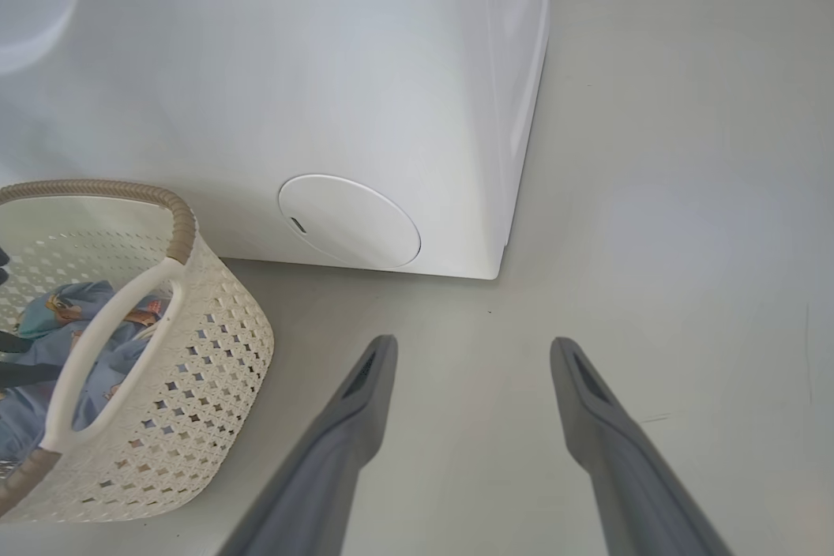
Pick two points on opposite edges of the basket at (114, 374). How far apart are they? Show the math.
Real span ~ 21.8 cm
Edge pixels: (114, 182), (114, 520)
Span in pixels = 520 - 182 = 338 px
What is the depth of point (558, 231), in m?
0.348
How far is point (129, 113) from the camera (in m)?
0.221
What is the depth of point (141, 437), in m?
0.210
